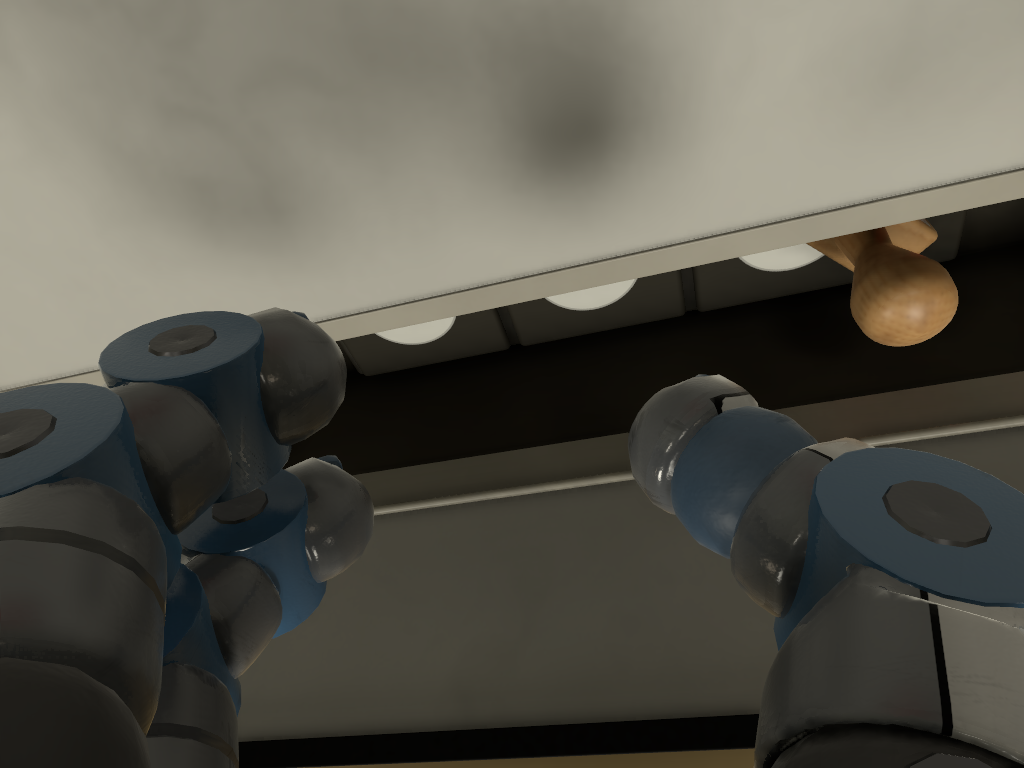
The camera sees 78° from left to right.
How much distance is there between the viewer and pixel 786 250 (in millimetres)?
279

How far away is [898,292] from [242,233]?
207mm

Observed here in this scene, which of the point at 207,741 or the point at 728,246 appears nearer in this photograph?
the point at 207,741

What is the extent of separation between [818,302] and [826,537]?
26.4 centimetres

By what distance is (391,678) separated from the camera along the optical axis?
0.799 ft

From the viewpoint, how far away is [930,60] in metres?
0.144

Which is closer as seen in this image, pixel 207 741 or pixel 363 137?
pixel 207 741

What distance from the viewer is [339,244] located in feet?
0.607

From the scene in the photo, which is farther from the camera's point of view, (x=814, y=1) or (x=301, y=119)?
(x=301, y=119)

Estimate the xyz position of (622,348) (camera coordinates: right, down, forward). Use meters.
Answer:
(0.056, -0.018, 0.324)

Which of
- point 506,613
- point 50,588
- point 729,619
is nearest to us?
point 50,588

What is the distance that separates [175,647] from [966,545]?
9.5 centimetres

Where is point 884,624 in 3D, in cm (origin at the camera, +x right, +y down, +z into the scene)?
(3.6, 2.3, 6.2)

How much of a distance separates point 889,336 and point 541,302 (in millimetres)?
146

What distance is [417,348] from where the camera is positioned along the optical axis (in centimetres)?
33.0

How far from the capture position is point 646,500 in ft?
0.833

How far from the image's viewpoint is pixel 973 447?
23.0 centimetres

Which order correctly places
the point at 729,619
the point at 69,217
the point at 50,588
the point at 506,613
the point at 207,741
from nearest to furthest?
the point at 50,588 → the point at 207,741 → the point at 69,217 → the point at 729,619 → the point at 506,613

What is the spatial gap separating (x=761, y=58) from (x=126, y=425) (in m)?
0.147

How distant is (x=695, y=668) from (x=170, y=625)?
0.598ft

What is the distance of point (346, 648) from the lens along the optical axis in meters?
0.255

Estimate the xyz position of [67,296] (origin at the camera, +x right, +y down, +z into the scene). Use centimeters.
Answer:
(-14.2, -2.8, 20.2)

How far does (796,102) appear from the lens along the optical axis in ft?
0.498
